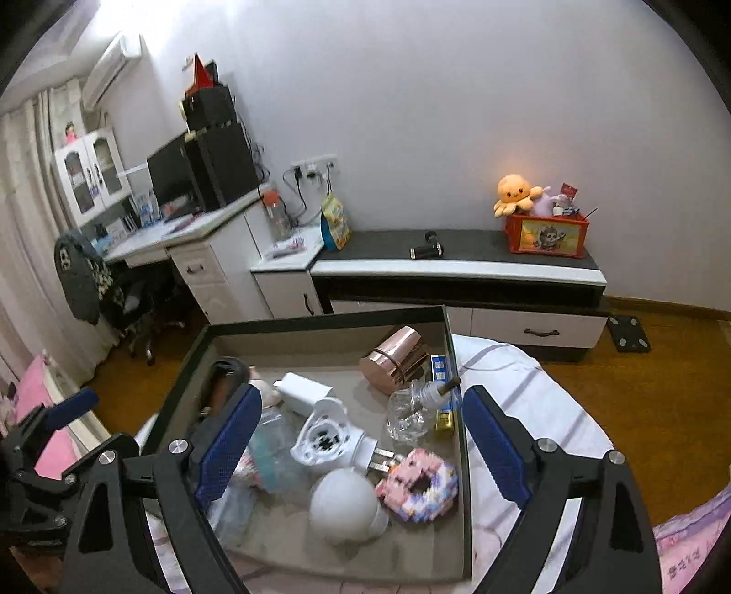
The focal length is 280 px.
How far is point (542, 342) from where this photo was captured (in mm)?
961

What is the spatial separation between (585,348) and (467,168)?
909 mm

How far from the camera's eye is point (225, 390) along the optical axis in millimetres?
209

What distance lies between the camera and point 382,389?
259 mm

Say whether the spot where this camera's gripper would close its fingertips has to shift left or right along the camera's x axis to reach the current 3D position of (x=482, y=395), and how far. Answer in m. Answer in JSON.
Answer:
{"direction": "right", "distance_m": 0.046}

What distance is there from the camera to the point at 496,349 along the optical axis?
0.907 ft

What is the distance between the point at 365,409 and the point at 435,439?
2.83 inches

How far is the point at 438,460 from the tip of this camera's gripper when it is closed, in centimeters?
10.2

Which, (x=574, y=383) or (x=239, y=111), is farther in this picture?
(x=239, y=111)

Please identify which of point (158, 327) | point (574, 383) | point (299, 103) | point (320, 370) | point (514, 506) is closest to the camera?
point (514, 506)

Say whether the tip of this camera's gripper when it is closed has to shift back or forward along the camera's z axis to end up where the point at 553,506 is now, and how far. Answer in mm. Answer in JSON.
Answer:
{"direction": "back", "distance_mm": 85}

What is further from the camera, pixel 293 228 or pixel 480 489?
pixel 293 228

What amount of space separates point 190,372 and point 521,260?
1045 millimetres

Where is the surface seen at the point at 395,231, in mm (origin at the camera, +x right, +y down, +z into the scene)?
(165, -377, 1258)

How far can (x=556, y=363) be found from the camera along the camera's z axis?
38.13 inches

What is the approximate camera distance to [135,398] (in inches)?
50.09

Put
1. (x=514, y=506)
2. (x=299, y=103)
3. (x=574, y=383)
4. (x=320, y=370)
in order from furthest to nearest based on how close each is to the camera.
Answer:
(x=299, y=103) > (x=574, y=383) > (x=320, y=370) > (x=514, y=506)

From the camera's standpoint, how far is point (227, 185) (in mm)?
1057

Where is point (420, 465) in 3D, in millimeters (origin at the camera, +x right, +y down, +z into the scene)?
(43, 108, 177)

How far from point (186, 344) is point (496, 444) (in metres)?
1.910

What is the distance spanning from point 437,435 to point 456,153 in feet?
3.656

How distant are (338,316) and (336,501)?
0.605 ft

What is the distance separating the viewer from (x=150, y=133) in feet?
3.973

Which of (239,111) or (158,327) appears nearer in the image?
(239,111)

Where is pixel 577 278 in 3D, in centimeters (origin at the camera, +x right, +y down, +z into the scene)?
(76.8, -12.3, 77.1)

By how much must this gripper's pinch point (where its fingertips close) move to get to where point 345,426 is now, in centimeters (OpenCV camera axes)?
(-1.2, 4.6, 6.4)

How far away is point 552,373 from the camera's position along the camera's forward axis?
94.3cm
